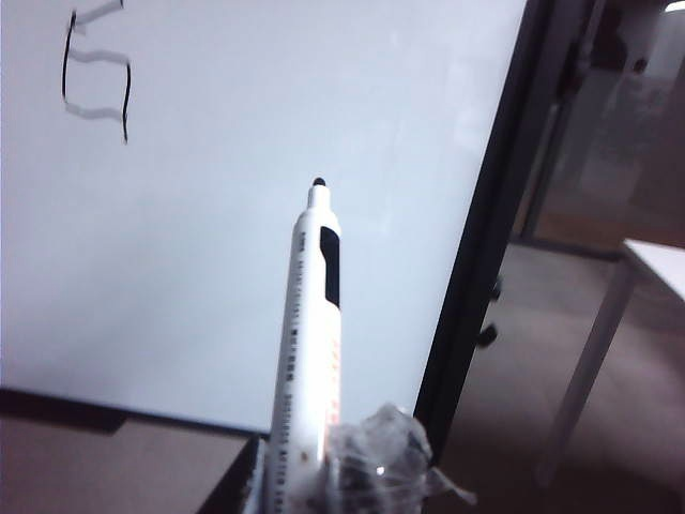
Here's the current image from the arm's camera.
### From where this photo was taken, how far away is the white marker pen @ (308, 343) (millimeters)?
That's 116 mm.

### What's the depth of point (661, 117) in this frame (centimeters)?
Depth: 282.0 cm.

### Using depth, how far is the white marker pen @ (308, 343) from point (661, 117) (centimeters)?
I get 336.0 cm.

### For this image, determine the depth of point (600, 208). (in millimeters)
The camera is 3069 mm from point (600, 208).

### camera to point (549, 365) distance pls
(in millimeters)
Roughly 1969 mm from the viewpoint.

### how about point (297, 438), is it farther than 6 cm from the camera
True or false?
True.

